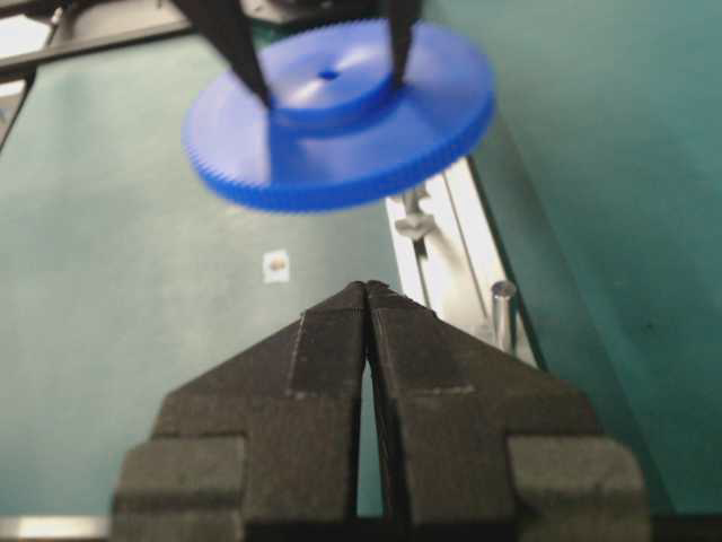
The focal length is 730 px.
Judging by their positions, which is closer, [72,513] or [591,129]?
[72,513]

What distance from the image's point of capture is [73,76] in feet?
2.437

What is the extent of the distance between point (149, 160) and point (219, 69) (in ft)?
0.476

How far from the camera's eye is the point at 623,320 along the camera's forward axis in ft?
1.344

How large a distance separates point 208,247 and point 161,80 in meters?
0.268

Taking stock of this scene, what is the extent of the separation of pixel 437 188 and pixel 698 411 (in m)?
0.210

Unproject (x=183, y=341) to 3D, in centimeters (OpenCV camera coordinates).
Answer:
(-10.7, 3.7, 45.4)

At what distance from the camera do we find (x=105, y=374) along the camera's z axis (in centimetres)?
44.5

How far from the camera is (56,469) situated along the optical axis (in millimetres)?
401

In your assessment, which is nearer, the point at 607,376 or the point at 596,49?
the point at 607,376

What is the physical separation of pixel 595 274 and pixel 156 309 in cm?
27.7

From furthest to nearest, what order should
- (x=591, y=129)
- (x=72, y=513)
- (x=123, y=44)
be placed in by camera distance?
(x=123, y=44)
(x=591, y=129)
(x=72, y=513)

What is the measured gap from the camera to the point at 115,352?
1.497 feet

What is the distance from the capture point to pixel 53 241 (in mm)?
550

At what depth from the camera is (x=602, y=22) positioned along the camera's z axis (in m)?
0.649

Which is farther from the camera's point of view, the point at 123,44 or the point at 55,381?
the point at 123,44

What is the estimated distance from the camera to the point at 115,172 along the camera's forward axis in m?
0.603

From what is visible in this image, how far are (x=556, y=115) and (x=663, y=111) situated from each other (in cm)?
7.7

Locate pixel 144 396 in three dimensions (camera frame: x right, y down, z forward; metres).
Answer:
(-0.123, 0.067, 0.427)

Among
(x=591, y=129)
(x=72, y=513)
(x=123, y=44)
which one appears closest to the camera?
(x=72, y=513)

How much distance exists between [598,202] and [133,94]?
0.445 meters

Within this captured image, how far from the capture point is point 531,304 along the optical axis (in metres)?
0.428

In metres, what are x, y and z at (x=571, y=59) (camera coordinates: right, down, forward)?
(0.180, -0.186, 0.613)
